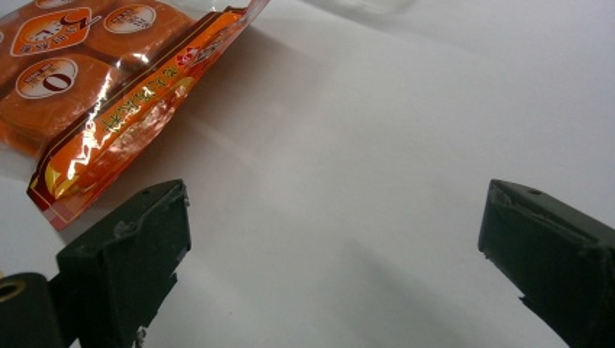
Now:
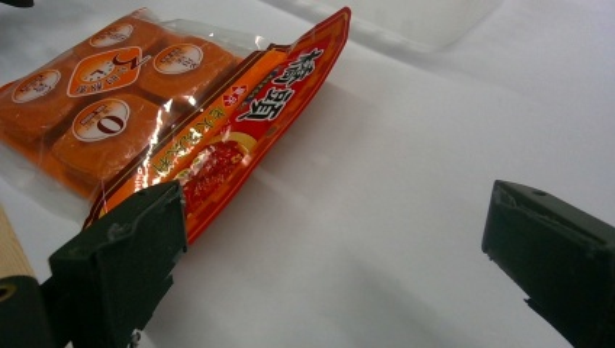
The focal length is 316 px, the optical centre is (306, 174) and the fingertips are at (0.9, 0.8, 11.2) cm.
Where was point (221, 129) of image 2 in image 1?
[174, 88]
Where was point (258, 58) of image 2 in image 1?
[214, 19]
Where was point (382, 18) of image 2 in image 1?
out of view
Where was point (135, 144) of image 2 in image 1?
[84, 101]
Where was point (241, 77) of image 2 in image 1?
[196, 38]
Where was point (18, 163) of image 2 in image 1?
out of view
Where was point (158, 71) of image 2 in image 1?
[109, 31]
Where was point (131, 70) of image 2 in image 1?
[80, 30]
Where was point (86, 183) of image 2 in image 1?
[31, 140]
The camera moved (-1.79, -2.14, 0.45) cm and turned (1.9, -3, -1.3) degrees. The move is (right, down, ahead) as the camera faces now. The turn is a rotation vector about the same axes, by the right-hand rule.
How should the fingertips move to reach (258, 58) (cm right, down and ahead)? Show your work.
Match in image 1: (214, 19)
Lens distortion: small
Corrected for the turn = (214, 19) rotated by (-1.9, 3, 1.3) degrees = (236, 32)
Parallax in y = 32 - 58 = -26 px
Pixels from centre = 32 - 174 = -142 px
Depth = (focal length * move down - pixels from centre * move ahead) / parallax = (316 * (-2.14) - (-142) * 0.45) / (-26) = (-676.24 - (-63.9)) / (-26) = -612.34 / (-26) = 23.6 cm
Right of the camera = (x - centre x) * depth / focal length = (258 - 306) * 23.6 / 316 = -3.6 cm
Down from the camera = (y - centre y) * depth / focal length = (58 - 174) * 23.6 / 316 = -8.7 cm
Offset = (right, down, depth) - fingertips = (-3.6, -8.7, 23.6) - (0.9, 0.8, 11.2) = (-4.5, -9.5, 12.4) cm
Would the fingertips close on that exact spot? no
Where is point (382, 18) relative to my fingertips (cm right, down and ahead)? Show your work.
Match in image 1: out of view, so can't triangulate
Depth by eye ~ 26.8 cm
Right of the camera ~ 6.5 cm
Down from the camera ~ -13.4 cm
Offset = (right, down, depth) - fingertips = (6.5, -13.4, 26.8) - (0.9, 0.8, 11.2) = (5.6, -14.2, 15.6) cm
Would the fingertips close on that exact spot? no
